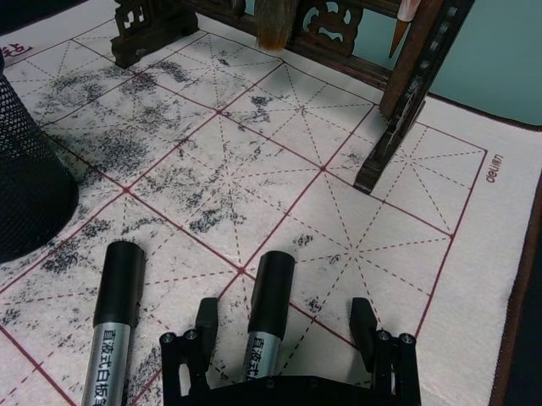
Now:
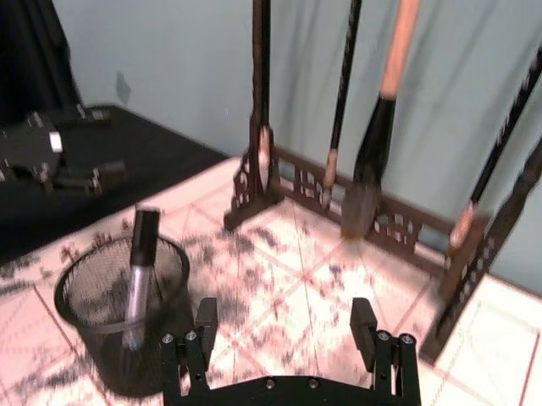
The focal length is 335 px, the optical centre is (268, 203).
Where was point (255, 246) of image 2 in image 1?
[157, 83]
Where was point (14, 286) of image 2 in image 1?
out of view
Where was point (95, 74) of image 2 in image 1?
out of view
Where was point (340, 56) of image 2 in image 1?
out of view
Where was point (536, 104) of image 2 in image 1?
out of view
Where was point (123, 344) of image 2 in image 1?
out of view
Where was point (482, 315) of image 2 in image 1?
[428, 139]
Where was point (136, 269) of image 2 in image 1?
out of view
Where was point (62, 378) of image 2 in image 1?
out of view
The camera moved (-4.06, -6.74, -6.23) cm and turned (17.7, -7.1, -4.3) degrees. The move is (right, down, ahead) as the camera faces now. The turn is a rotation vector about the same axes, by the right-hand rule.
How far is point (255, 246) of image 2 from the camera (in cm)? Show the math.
In image 1: (157, 83)
Lens distortion: small
With the camera's turn undone = (157, 83) rotated by (-17.7, 7.1, 4.3) degrees = (212, 187)
Parallax in y = 187 - 246 = -59 px
Pixels from centre = 187 - 203 = -16 px
Depth = (focal length * move down - pixels from centre * move ahead) / parallax = (335 * (-6.74) - (-16) * (-6.23)) / (-59) = (-2257.9 - 99.68) / (-59) = -2357.58 / (-59) = 40.0 cm
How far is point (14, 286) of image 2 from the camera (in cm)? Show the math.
In image 1: out of view, so can't triangulate
Estimated depth ≈ 33.8 cm
